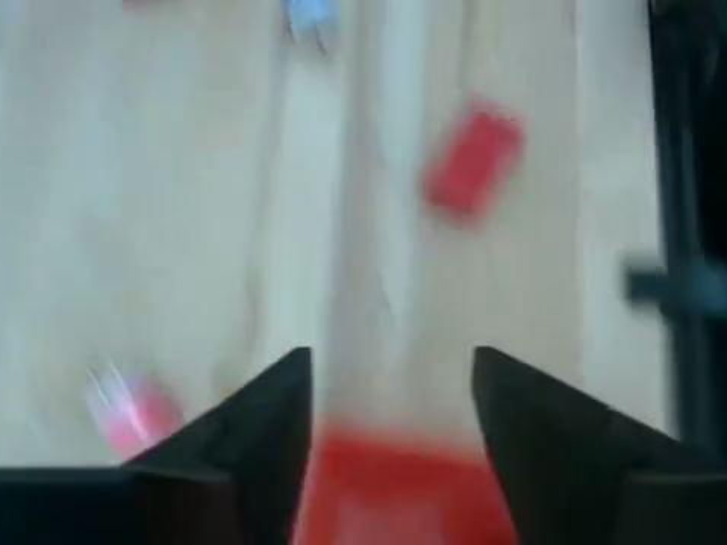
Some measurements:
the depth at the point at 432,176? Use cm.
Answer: 27.4 cm
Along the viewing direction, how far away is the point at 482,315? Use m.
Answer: 0.265 m
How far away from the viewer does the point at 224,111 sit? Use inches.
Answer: 11.9 in
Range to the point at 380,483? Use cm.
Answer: 24.9 cm
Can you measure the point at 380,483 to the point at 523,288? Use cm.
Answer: 12.7 cm
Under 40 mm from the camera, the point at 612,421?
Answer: no
